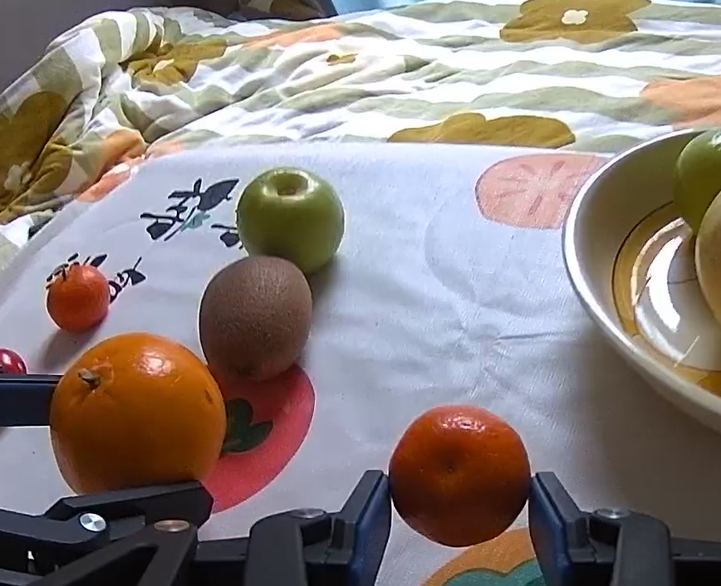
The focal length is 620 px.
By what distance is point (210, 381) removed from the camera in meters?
0.191

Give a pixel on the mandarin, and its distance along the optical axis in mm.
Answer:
(458, 475), 126 mm

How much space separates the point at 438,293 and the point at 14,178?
103.3 cm

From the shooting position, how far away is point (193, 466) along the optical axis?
0.178m

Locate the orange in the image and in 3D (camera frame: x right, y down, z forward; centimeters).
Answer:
(139,412), at (-6.5, 3.3, 16.9)

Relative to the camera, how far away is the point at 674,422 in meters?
0.189

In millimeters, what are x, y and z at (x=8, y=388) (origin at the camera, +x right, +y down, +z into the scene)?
(-121, 29, 184)

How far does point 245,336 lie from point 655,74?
0.822 meters

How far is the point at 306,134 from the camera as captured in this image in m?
0.953

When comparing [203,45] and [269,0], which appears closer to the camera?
[203,45]

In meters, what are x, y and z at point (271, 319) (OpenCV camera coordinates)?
(-0.036, 0.010, 0.248)

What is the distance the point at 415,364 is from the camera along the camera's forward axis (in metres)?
0.245

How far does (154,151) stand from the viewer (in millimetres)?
1078

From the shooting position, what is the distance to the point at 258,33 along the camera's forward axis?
137.2 centimetres

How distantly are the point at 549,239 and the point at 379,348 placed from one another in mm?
99

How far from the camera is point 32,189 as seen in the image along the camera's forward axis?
1.002m

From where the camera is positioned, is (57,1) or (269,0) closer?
(57,1)

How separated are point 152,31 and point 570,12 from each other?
36.17 inches

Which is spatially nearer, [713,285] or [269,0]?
[713,285]
